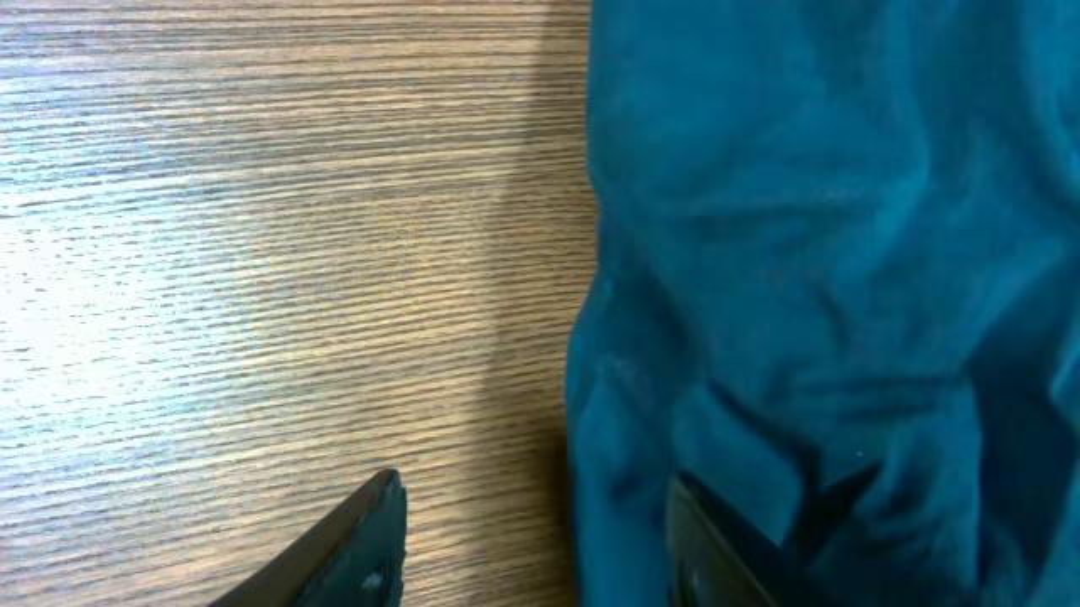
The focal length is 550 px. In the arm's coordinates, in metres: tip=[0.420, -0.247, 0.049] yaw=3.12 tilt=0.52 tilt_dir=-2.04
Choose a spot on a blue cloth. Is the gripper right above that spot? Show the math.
Blue cloth: at (827, 338)
Going straight down, the gripper lands at: (487, 426)
Offset right in the picture ≈ 0.107 m
Offset up in the picture ≈ 0.024 m
Picture right, in the arm's axes = (cos(yaw), sin(yaw)) = (cos(3.12), sin(3.12)) = (-1.000, 0.022)
Picture up, in the arm's axes = (-sin(yaw), cos(yaw)) = (-0.022, -1.000)
Move = offset right * picture right + offset up * picture up = 0.107 * (-1.000, 0.022) + 0.024 * (-0.022, -1.000) = (-0.108, -0.022) m
Target = tip + move = (0.420, -0.247) + (-0.108, -0.022) = (0.312, -0.269) m
Length of the move = sqrt((-0.108)^2 + (-0.022)^2) = 0.110 m
Lined up (within 0.02 m)? 0.110 >= 0.02, so no
